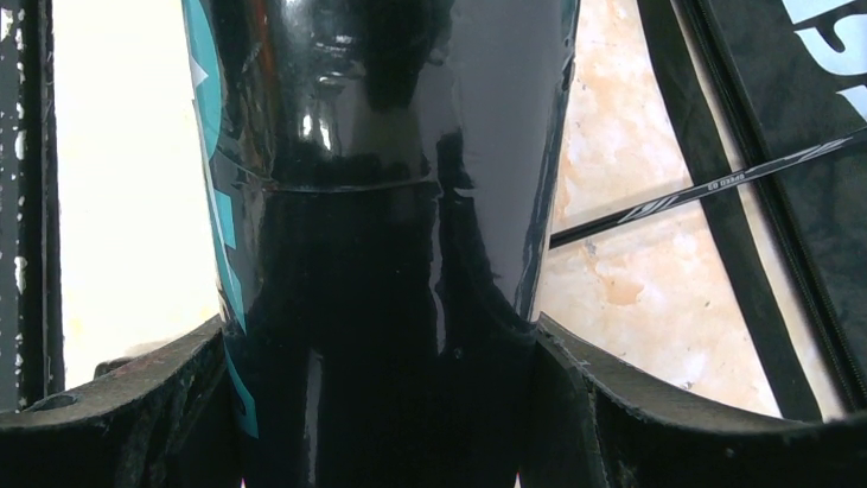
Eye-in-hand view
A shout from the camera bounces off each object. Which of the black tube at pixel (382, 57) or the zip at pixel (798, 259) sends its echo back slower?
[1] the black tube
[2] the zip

2

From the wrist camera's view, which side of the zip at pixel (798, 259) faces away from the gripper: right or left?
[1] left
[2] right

2

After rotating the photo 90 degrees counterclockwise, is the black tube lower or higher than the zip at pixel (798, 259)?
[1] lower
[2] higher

1

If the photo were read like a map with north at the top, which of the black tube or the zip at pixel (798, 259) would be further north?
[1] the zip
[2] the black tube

2

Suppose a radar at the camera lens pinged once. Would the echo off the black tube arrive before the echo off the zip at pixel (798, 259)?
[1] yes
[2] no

1

